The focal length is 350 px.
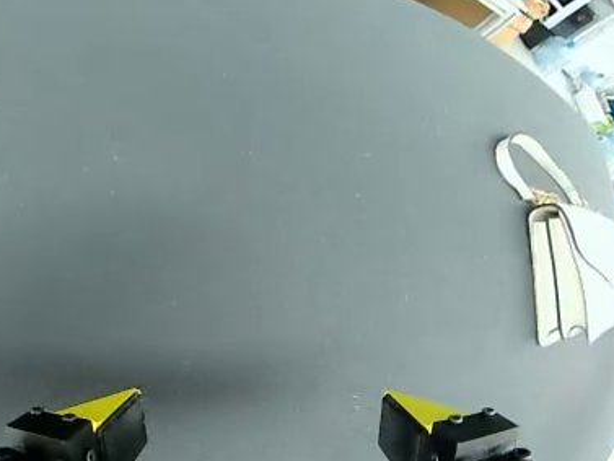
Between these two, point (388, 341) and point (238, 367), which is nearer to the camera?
point (238, 367)

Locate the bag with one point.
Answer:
(564, 272)

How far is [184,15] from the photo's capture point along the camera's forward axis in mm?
217

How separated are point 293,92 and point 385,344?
17.9 cm

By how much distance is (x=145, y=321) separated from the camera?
0.16 meters

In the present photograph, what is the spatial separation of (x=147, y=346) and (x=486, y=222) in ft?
0.91

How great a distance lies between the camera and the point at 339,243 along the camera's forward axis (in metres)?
0.21

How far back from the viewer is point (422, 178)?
25.4 centimetres

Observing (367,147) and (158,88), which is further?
(367,147)

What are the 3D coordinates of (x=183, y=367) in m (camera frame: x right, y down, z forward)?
(-0.063, 0.069, 0.158)

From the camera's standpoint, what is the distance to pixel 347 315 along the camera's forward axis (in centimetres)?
20.1

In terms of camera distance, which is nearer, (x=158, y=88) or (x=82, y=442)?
(x=82, y=442)

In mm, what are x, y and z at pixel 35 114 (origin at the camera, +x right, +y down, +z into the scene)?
(-164, -81, 158)

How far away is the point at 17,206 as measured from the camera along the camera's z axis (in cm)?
14.3

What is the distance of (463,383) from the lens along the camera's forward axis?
8.90 inches

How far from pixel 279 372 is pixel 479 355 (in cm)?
16.8

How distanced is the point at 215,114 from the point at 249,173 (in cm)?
4.5

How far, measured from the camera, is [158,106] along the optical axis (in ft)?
0.62
